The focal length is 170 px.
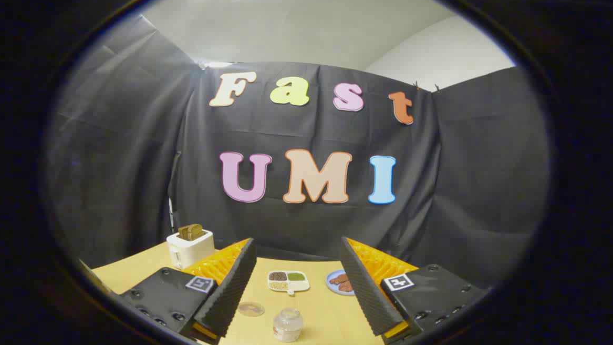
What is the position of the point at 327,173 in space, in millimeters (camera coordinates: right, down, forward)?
(106, 4, 865)

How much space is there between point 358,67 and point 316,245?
89.92 inches

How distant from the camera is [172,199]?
0.816m

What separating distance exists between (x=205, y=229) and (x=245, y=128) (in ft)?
2.373

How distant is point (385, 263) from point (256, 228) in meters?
0.869

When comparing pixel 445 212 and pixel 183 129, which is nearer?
pixel 445 212

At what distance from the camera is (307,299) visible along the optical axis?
42.2 cm

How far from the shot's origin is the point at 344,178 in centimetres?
86.3

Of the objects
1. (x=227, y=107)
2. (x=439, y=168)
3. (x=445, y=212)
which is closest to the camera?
(x=445, y=212)

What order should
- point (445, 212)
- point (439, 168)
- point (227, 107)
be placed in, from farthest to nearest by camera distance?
point (227, 107) → point (439, 168) → point (445, 212)

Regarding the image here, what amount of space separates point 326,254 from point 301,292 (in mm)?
394

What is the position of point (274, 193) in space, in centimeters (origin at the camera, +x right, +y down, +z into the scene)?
(-16.0, 12.4, 85.9)

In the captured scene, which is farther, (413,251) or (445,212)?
(413,251)

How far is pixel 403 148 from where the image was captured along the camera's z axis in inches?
34.42

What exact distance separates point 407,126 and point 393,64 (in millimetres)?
1083

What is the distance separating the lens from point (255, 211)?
85.7 centimetres

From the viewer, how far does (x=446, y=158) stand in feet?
2.462

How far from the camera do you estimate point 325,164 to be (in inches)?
34.23

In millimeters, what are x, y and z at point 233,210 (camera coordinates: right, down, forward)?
(-397, 235, 860)

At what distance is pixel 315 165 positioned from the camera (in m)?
0.869

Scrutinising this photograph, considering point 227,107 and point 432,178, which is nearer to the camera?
point 432,178

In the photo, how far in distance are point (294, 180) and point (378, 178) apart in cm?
44.4

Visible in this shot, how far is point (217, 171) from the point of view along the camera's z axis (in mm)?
874
